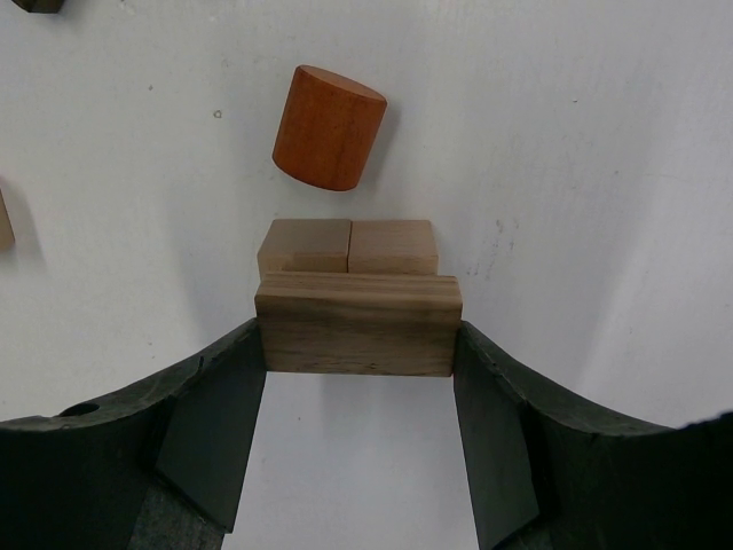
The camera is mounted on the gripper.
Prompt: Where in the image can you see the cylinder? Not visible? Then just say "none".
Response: 330,126

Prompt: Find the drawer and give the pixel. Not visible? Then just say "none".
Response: none

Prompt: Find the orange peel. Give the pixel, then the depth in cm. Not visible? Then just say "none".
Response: none

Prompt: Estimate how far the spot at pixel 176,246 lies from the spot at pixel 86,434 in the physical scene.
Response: 13cm

